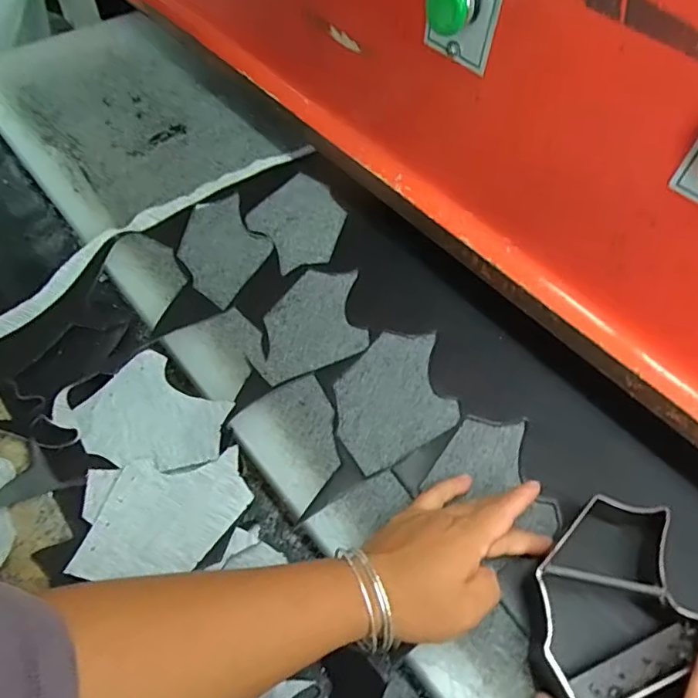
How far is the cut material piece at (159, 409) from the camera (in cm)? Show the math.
Edge pixels: (71, 410), (230, 410)
Actual span ≈ 13.5 cm
Span in the image = 230 - 71 = 159 px
Focal length ≈ 540 px
Distance from the camera = focal length · actual span / span in the image = 540 · 13.5 / 159 = 45.8 cm
